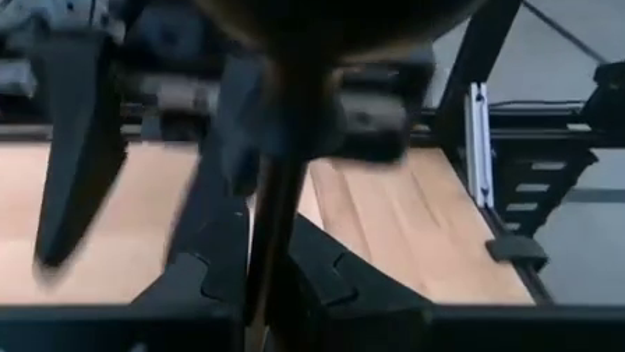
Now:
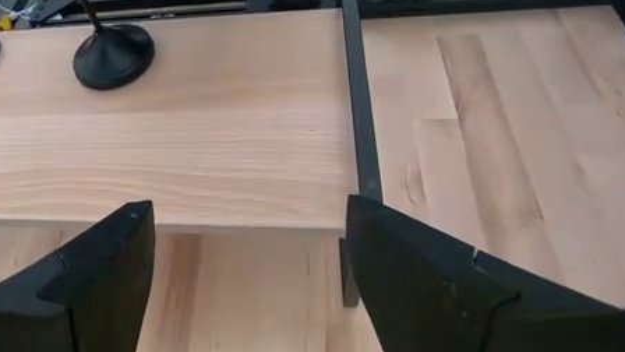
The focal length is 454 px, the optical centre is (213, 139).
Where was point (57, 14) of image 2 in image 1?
out of view
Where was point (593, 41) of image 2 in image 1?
[430, 177]
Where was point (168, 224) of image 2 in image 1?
out of view
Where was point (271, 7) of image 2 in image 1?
[163, 134]
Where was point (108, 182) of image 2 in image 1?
out of view
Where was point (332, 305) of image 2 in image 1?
out of view
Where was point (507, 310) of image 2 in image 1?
on the gripper
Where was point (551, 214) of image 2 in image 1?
hidden
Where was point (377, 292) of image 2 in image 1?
on the gripper
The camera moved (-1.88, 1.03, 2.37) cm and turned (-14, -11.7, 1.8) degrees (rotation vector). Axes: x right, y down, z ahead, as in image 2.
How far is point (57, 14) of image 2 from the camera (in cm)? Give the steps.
Same point in image 1: out of view, so can't triangulate
Depth: about 65.0 cm
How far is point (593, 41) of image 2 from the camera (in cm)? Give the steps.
Same point in image 1: (430, 177)
Lens distortion: too large to triangulate
Depth: about 48.9 cm
